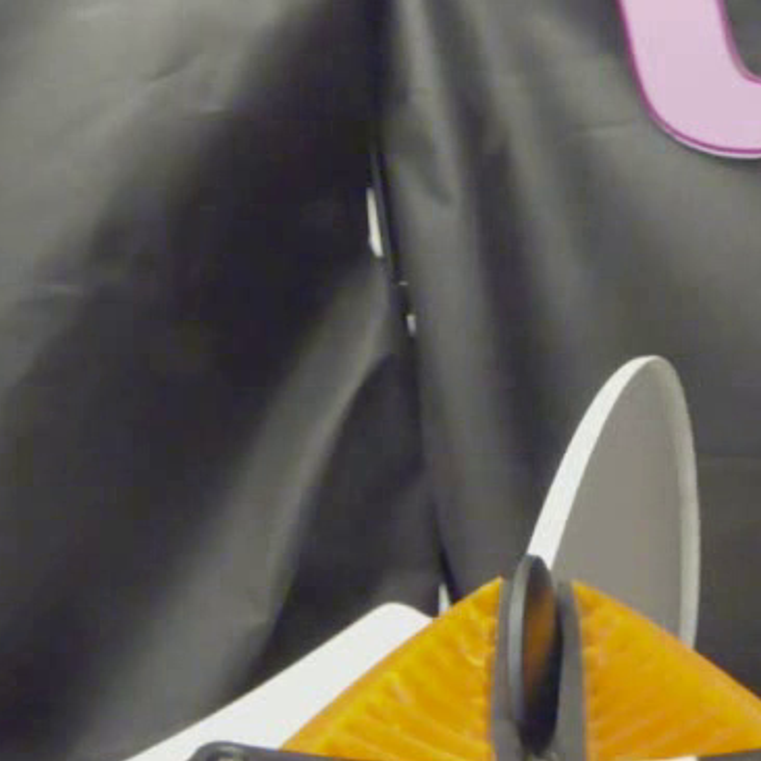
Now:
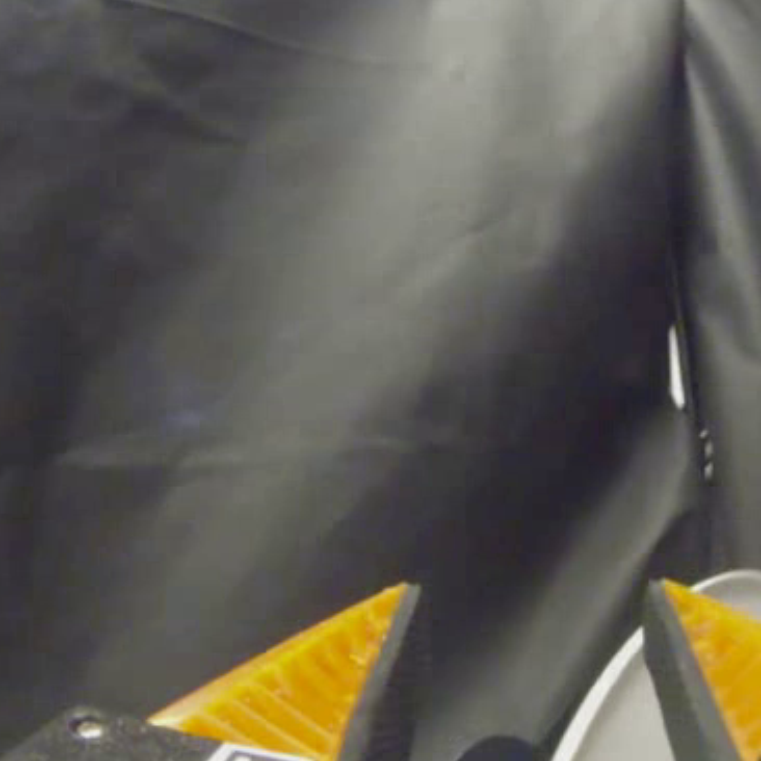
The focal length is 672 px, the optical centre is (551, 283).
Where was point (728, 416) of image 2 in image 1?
[422, 262]
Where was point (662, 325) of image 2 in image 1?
[360, 179]
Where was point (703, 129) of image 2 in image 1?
out of view
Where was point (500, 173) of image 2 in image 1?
[184, 30]
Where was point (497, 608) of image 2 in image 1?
[189, 467]
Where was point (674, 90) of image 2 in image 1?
out of view
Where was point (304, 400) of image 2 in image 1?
out of view
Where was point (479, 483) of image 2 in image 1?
[154, 334]
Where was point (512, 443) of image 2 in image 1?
[186, 293]
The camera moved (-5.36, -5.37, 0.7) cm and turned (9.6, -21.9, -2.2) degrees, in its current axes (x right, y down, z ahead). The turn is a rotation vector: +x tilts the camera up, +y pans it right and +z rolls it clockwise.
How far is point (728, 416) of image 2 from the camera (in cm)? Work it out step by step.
Same point in image 1: (422, 262)
Lens distortion: too large to triangulate
Depth ~ 59.3 cm
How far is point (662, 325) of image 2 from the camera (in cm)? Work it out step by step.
Same point in image 1: (360, 179)
Lens distortion: too large to triangulate
Depth ~ 61.8 cm
